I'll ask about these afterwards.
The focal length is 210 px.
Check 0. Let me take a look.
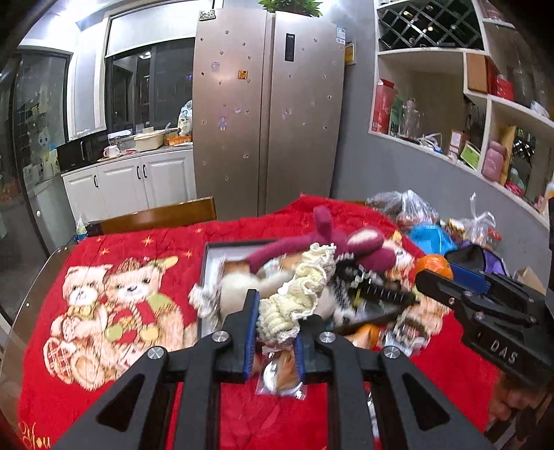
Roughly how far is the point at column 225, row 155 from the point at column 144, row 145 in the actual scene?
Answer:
Looks like 82.8 cm.
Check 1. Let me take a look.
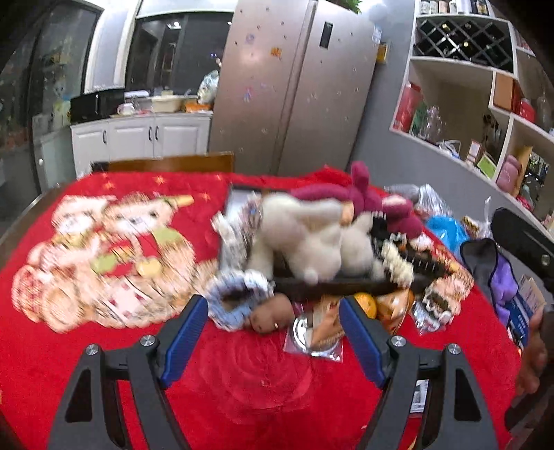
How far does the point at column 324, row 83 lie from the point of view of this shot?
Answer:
Its depth is about 95.9 cm.
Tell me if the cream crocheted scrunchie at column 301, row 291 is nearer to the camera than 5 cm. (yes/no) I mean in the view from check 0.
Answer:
No
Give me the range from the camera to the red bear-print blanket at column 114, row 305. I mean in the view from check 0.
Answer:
The red bear-print blanket at column 114, row 305 sits about 28.6 cm away.
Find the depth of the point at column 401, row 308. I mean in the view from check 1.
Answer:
That's 19.7 cm.
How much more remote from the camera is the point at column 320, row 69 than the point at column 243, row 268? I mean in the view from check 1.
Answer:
68.0 cm.
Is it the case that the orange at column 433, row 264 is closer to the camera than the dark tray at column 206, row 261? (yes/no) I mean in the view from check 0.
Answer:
Yes
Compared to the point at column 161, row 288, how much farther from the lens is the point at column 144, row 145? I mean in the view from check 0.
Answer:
Roughly 102.3 cm farther from the camera.
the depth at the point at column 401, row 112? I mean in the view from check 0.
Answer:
It's 79.3 cm away.
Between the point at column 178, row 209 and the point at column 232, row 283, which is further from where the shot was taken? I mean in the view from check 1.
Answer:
That would be the point at column 178, row 209.
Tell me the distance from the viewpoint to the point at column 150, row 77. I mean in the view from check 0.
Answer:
129.5 cm or so.
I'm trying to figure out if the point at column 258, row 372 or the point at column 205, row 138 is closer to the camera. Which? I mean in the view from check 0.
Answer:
The point at column 258, row 372, it seems.
